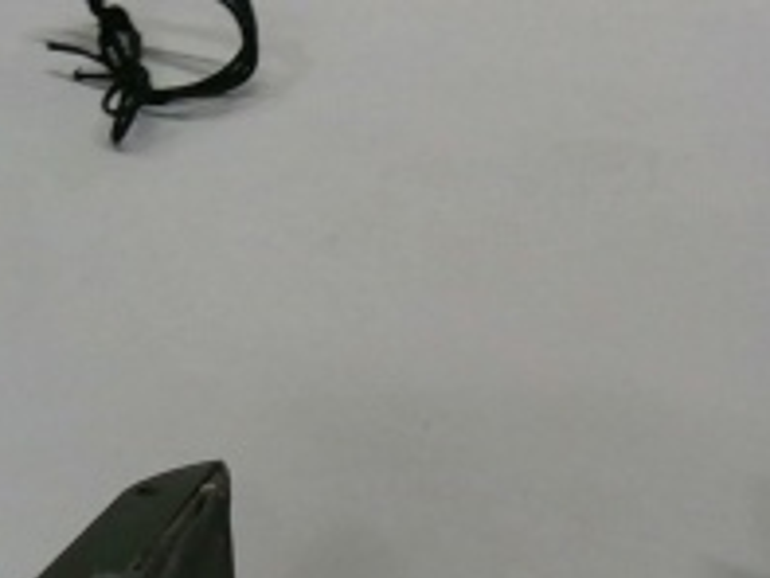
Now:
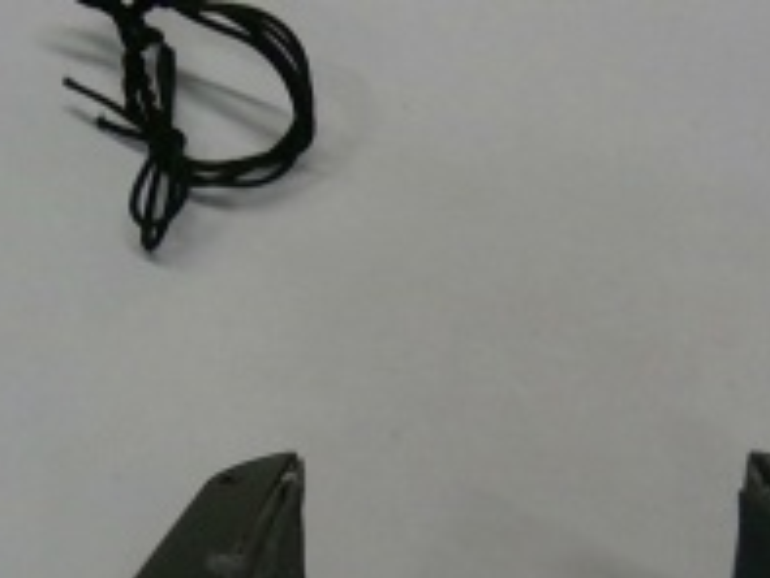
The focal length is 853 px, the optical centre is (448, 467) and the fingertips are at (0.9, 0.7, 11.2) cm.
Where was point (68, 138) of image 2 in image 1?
[46, 83]
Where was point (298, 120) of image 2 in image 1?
[245, 43]
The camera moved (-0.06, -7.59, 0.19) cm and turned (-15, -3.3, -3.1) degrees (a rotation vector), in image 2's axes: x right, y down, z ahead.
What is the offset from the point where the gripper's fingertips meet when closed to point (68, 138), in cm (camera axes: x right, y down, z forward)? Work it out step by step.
Same point in image 1: (46, 83)
Lens distortion: small
Corrected for the turn = (46, 83) rotated by (15, 3.3, 3.1) degrees = (71, -238)
Parallax in y = -238 - 138 = -376 px
Pixels from centre = -238 - 467 = -705 px
Depth = (focal length × move down - pixels from centre × move ahead) / parallax = (853 × (-7.59) - (-705) × 0.19) / (-376) = (-6474.27 - (-133.95)) / (-376) = -6340.32 / (-376) = 16.9 cm
Right of the camera = (x - centre x) × depth / focal length = (68 - 448) × 16.9 / 853 = -7.5 cm
Down from the camera = (y - centre y) × depth / focal length = (138 - 467) × 16.9 / 853 = -6.5 cm
From the fingertips = (right, down, depth) - fingertips = (-7.5, -6.5, 16.9) - (0.9, 0.7, 11.2) = (-8.4, -7.2, 5.7) cm
Would the fingertips close on that exact spot? no
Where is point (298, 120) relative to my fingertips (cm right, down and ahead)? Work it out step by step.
Same point in image 1: (245, 43)
Lens distortion: small
Corrected for the turn = (245, 43) rotated by (15, 3.3, 3.1) degrees = (296, -289)
Parallax in y = -289 - 120 = -409 px
Pixels from centre = -289 - 467 = -756 px
Depth = (focal length × move down - pixels from centre × move ahead) / parallax = (853 × (-7.59) - (-756) × 0.19) / (-409) = (-6474.27 - (-143.64)) / (-409) = -6330.63 / (-409) = 15.5 cm
Right of the camera = (x - centre x) × depth / focal length = (298 - 448) × 15.5 / 853 = -2.7 cm
Down from the camera = (y - centre y) × depth / focal length = (120 - 467) × 15.5 / 853 = -6.3 cm
From the fingertips = (right, down, depth) - fingertips = (-2.7, -6.3, 15.5) - (0.9, 0.7, 11.2) = (-3.6, -7.0, 4.3) cm
Would the fingertips close on that exact spot? no
